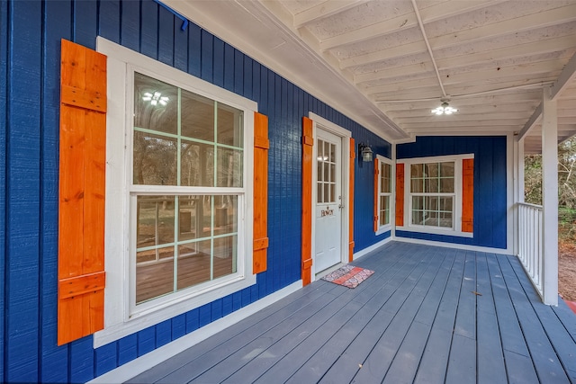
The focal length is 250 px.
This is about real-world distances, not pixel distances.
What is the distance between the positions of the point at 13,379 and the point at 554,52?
4.45 metres

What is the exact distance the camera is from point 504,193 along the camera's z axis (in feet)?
15.5

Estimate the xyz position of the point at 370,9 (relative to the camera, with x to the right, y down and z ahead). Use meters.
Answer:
(0.65, -1.44, 1.98)

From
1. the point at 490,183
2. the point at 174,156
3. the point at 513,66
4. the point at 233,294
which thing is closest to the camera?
the point at 174,156

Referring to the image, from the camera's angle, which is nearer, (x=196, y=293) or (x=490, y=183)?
(x=196, y=293)

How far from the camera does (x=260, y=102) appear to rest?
241cm

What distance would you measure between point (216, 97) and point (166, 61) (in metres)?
0.41

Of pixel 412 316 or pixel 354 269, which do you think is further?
pixel 354 269

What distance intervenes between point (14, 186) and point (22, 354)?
0.80 m

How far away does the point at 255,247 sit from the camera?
2320mm

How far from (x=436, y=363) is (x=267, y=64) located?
2791 mm

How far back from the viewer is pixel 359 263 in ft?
13.1

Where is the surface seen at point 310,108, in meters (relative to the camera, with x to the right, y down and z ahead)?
(0.28, -1.04, 3.10)

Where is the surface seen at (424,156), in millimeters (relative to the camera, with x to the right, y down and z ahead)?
(2979, -767, 5477)

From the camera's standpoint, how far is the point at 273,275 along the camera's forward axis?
8.40 ft

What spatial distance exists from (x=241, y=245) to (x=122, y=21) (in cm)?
177

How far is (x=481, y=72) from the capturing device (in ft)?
9.01

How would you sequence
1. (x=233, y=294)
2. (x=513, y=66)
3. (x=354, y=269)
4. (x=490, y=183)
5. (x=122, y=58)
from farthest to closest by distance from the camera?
(x=490, y=183) > (x=354, y=269) > (x=513, y=66) > (x=233, y=294) > (x=122, y=58)

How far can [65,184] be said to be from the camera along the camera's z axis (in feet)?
4.20

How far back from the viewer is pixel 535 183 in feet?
24.8

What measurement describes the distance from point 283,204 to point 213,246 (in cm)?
90

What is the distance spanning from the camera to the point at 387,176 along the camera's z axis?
5605mm
